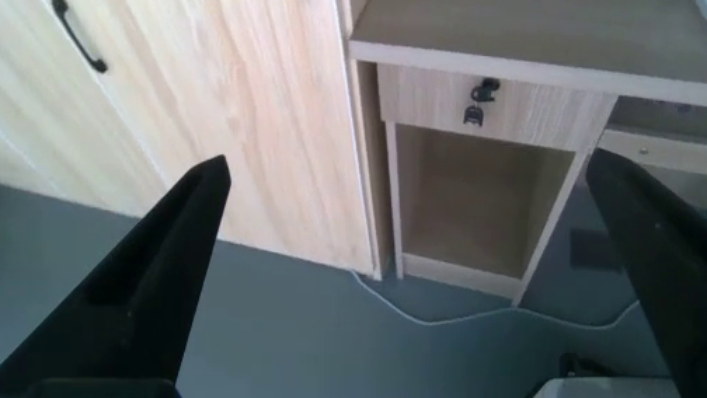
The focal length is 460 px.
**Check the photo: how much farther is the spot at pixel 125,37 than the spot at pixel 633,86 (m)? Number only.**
0.164

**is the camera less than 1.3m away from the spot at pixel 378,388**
yes

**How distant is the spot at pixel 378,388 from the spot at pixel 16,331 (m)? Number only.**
0.868

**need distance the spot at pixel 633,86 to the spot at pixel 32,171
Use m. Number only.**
1.260

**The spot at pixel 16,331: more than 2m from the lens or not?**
no

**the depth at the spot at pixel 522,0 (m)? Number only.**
0.571

